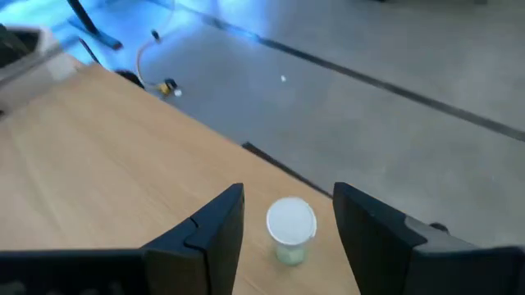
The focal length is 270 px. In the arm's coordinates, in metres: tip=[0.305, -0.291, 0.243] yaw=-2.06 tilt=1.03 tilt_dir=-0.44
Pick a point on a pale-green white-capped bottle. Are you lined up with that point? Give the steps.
Pale-green white-capped bottle: pixel (290, 228)
Going straight down, the gripper lands at: (293, 229)
Error right in the picture ≈ -0.001 m
Error up in the picture ≈ 0.000 m
Picture right, in the arm's axes = (cos(yaw), sin(yaw)) = (cos(-2.06), sin(-2.06)) = (-0.470, -0.883)
Picture up, in the arm's axes = (-sin(yaw), cos(yaw)) = (0.883, -0.470)
Move = error right × picture right + error up × picture up = -0.001 × (-0.470, -0.883) + 0.000 × (0.883, -0.470) = (0.000, 0.001) m
Goal = tip + move = (0.305, -0.291) + (0.000, 0.001) = (0.305, -0.290) m
Distance to move = √(0.000² + 0.001²) = 0.001 m
Lined up (within 0.02 m)? 0.001 < 0.02, so yes
